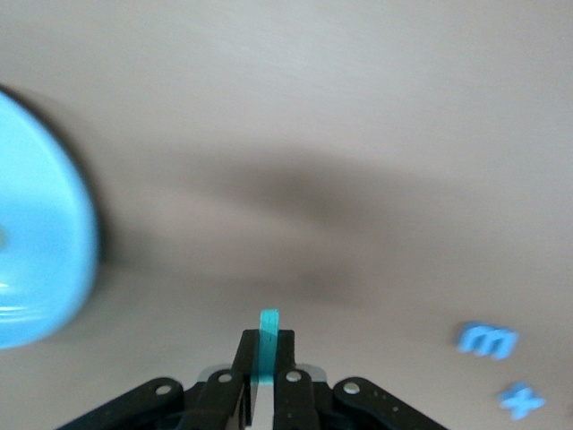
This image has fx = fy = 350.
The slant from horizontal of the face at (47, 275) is 9 degrees.
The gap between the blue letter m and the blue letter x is 3.6 centimeters.
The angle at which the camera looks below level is 73 degrees.
